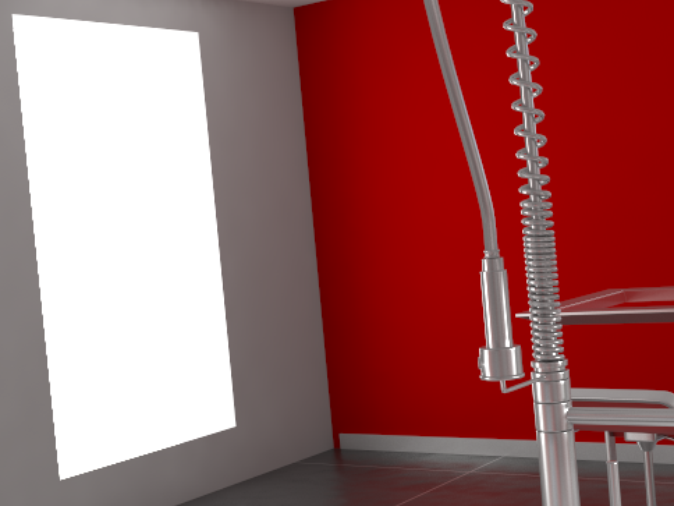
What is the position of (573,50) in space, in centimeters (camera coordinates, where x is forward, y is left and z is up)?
(635, -118, 101)

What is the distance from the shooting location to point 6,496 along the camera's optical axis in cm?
522

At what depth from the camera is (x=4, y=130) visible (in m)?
5.34

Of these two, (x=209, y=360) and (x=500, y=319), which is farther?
(x=209, y=360)

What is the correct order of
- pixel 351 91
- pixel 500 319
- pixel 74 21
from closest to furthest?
pixel 500 319 → pixel 74 21 → pixel 351 91

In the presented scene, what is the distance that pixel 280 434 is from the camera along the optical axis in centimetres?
690

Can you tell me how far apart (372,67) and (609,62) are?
1.36 m

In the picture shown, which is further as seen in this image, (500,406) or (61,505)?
(500,406)

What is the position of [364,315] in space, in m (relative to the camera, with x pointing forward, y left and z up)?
(7.14, -0.15, -0.36)

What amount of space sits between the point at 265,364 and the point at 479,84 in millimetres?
1901

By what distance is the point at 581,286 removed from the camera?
21.0 ft

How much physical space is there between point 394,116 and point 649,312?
3307mm

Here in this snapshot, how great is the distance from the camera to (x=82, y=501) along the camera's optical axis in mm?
5597

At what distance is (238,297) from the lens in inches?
262

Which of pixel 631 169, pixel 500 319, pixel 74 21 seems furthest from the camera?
pixel 631 169

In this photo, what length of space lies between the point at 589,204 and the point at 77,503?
9.62ft

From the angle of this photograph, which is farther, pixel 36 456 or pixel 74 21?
pixel 74 21

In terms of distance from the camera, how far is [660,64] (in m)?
6.11

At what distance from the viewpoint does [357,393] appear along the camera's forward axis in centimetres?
721

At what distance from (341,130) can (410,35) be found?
0.67m

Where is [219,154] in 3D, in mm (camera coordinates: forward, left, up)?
(6594, 631, 529)

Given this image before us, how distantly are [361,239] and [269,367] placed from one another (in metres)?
0.92

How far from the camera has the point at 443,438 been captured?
690 cm
